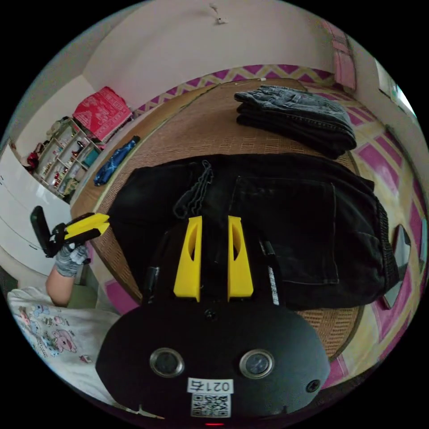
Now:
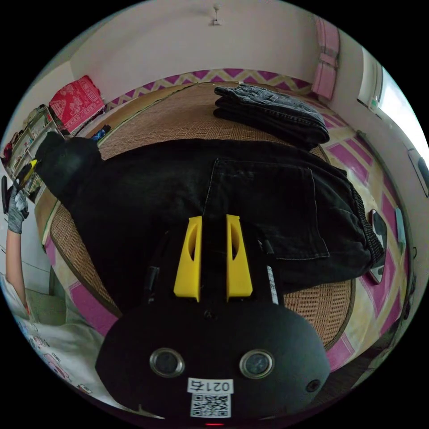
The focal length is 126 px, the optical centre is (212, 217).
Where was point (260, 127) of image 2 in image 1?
[284, 133]
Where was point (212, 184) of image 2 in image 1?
[233, 204]
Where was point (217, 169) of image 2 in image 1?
[239, 187]
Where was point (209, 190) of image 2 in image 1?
[230, 210]
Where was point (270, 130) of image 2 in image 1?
[294, 136]
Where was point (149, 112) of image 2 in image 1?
[175, 120]
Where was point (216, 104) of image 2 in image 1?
[238, 111]
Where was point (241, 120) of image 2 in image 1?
[264, 127]
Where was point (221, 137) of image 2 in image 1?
[244, 148]
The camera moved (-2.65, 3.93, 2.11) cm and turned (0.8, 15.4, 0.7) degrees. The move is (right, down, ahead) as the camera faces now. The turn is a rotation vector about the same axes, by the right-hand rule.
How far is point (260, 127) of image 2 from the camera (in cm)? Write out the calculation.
In image 1: (284, 133)
Lens distortion: too large to triangulate
Depth by eye ≈ 34.0 cm
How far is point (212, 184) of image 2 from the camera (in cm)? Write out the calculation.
In image 1: (233, 204)
Lens distortion: small
Corrected for the turn = (233, 204) rotated by (-0.8, -15.4, -0.7) degrees = (199, 206)
Disparity in y = 206 - 184 = 22 px
Pixels from centre = 206 - 217 = -11 px
Depth = (focal length · move down - pixels from centre · move ahead) / disparity = (126 · 3.93 - (-11) · 2.11) / 22 = (495.18 - (-23.21)) / 22 = 518.39 / 22 = 23.6 cm
